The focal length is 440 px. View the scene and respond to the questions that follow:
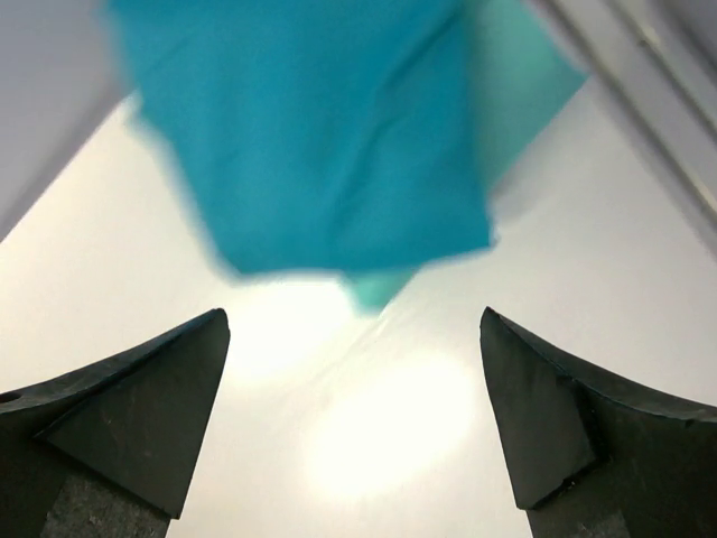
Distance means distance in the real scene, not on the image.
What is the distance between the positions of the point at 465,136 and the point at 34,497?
0.23 meters

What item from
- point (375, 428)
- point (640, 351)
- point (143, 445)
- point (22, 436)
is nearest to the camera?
point (22, 436)

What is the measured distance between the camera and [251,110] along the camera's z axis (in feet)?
0.84

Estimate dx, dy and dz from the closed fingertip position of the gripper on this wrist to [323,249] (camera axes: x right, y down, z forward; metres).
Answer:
(-0.023, -0.029, 0.131)

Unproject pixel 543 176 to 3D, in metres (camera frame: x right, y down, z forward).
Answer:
(0.119, -0.061, 0.295)

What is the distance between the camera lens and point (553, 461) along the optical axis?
0.09m

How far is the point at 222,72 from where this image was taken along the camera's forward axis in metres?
0.25

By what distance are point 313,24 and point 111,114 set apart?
0.22m

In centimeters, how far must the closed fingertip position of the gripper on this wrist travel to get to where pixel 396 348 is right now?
20.0

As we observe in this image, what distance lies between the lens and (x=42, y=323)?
0.42 m

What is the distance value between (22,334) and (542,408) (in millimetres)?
502

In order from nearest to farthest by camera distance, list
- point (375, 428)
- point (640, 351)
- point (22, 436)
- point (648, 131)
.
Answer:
point (22, 436), point (648, 131), point (640, 351), point (375, 428)

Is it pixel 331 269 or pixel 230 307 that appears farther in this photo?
pixel 230 307

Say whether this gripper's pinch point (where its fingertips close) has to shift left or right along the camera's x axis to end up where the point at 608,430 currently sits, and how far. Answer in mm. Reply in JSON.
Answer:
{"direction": "right", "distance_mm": 44}

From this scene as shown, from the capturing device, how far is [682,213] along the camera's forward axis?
28.3cm

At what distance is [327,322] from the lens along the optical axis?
1.152ft

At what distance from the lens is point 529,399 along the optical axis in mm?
103

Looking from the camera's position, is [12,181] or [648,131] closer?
[648,131]

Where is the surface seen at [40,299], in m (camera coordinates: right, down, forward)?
(-0.310, 0.031, 0.413)

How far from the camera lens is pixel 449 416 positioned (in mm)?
343

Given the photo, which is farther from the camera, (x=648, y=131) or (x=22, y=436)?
(x=648, y=131)

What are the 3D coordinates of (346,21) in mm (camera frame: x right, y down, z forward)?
(-11, -133, 237)

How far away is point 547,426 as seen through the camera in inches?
3.65

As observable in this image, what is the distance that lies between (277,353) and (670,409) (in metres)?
0.33

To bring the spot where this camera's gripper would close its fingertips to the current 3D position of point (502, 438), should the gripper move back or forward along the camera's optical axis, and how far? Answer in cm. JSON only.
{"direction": "back", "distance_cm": 2.4}

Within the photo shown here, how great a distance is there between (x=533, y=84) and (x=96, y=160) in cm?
34.8

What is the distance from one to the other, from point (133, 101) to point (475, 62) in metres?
0.21
